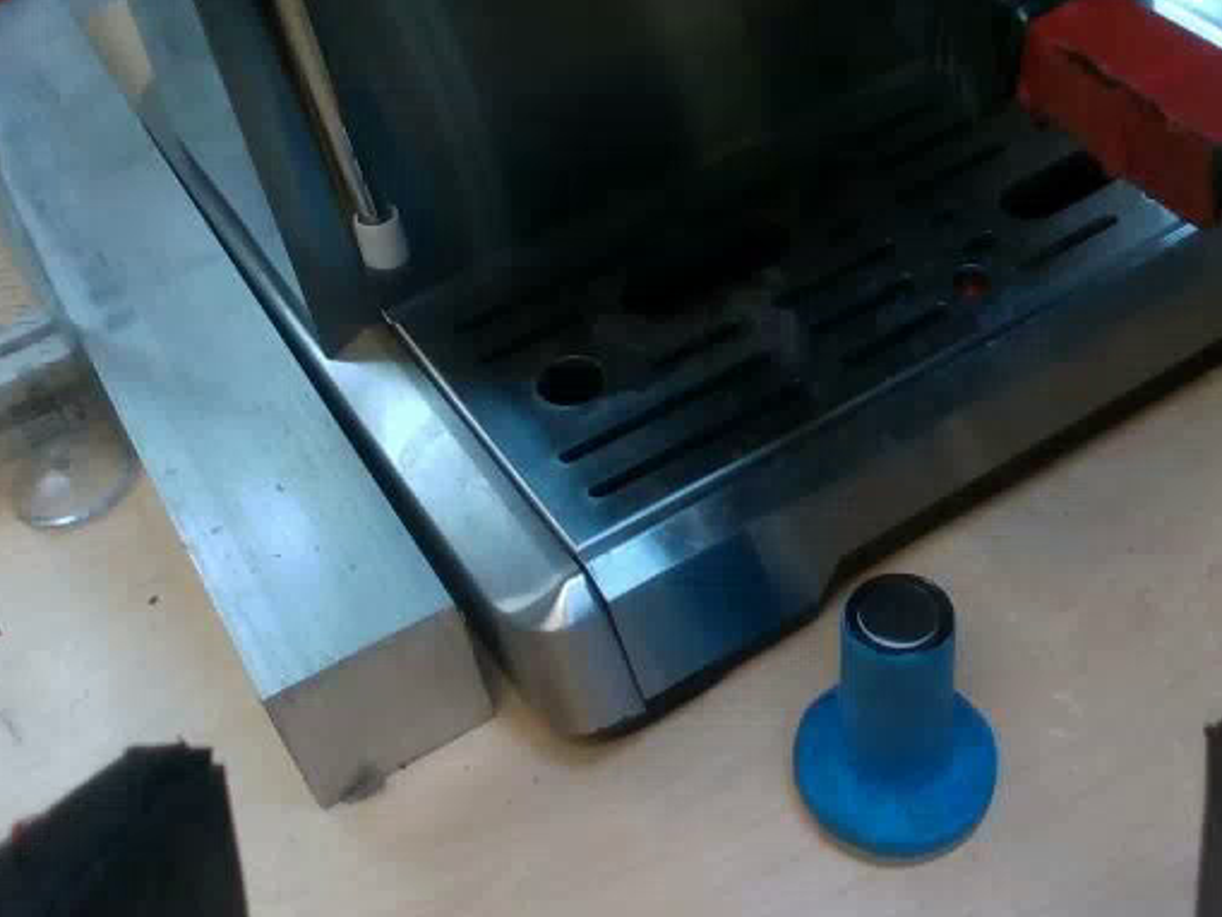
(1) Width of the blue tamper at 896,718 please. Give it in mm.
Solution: 46 millimeters
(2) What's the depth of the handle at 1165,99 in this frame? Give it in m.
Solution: 0.224 meters
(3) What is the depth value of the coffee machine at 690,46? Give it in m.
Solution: 0.424 meters
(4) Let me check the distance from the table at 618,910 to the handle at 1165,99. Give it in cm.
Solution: 22.6 centimeters
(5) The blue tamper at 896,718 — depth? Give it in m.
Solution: 0.330 meters
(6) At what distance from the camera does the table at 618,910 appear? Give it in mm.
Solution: 356 millimeters
